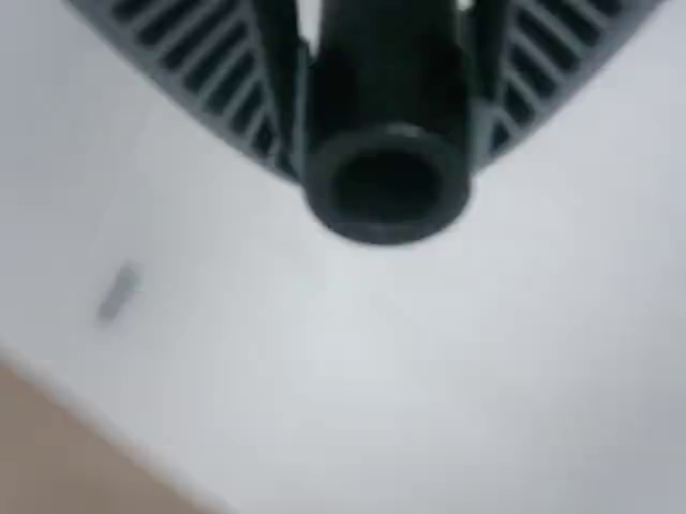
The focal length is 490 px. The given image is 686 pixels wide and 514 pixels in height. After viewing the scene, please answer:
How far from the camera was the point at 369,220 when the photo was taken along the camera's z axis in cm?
11.8

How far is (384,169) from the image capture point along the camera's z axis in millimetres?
120

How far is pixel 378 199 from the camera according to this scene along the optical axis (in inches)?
4.70

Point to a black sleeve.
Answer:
(388, 160)

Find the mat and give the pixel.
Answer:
(354, 375)
